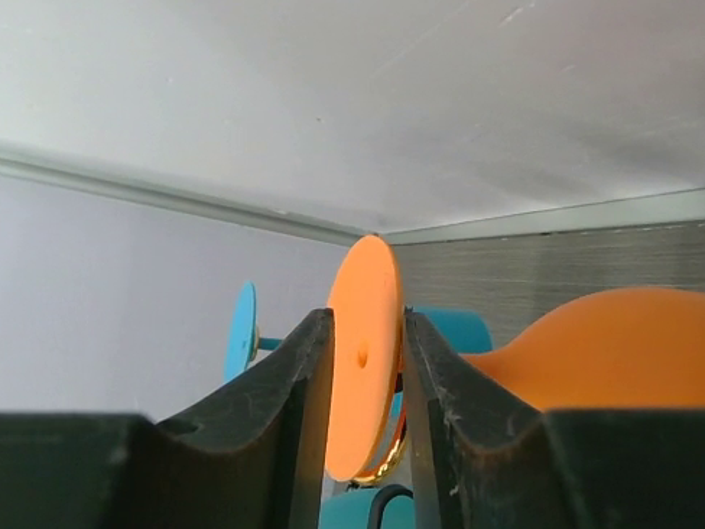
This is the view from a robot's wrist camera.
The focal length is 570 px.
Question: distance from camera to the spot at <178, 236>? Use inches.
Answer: 32.9

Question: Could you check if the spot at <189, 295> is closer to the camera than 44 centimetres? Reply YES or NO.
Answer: NO

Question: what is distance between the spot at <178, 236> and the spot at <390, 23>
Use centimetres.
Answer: 65.5

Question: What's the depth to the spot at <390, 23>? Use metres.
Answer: 0.243

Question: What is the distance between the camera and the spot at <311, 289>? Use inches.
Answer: 35.9

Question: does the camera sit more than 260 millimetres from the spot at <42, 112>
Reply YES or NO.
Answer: YES

